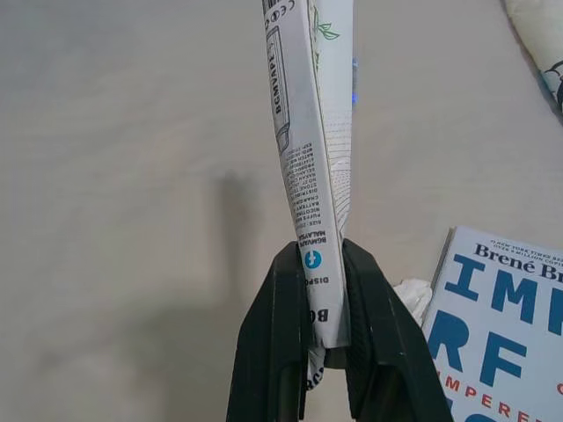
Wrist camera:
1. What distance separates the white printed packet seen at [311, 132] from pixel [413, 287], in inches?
About 8.6 in.
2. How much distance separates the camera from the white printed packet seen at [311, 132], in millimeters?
About 94 mm.
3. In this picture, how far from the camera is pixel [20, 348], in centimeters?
Around 24.6 cm.
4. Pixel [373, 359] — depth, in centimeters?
Approximately 6.7 cm.
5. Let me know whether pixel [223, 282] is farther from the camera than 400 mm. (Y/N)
N
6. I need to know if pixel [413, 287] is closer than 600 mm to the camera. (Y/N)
Y
